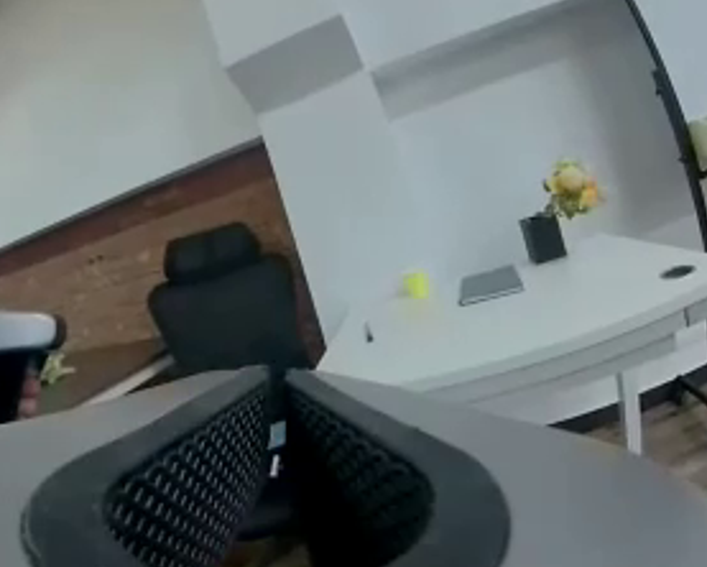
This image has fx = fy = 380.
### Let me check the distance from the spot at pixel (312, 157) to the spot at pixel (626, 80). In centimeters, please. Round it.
116 cm

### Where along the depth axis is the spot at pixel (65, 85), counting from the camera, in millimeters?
1316 mm

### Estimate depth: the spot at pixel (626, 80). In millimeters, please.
1136 mm

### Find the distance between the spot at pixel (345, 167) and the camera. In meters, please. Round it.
1.18 m

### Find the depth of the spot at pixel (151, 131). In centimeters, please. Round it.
131 cm

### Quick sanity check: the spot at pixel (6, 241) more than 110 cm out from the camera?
yes

